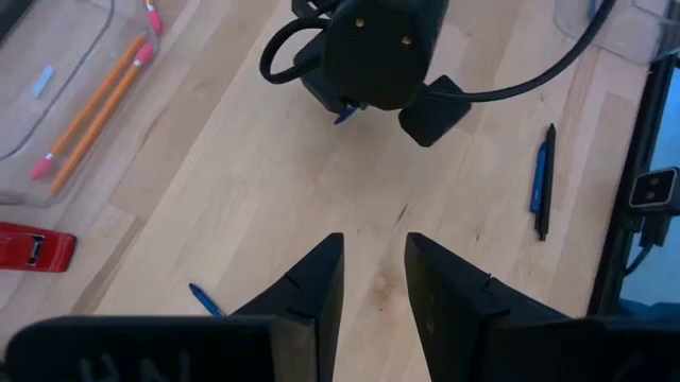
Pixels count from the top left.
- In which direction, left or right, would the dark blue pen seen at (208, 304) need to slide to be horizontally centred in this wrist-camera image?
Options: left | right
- right
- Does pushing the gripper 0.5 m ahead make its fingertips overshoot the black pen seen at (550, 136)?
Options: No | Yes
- Yes
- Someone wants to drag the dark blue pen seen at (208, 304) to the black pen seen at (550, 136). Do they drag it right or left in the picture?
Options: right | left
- right
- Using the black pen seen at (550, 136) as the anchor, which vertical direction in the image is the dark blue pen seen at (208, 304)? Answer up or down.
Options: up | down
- down
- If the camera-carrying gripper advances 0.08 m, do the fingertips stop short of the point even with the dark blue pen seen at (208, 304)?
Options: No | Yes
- Yes
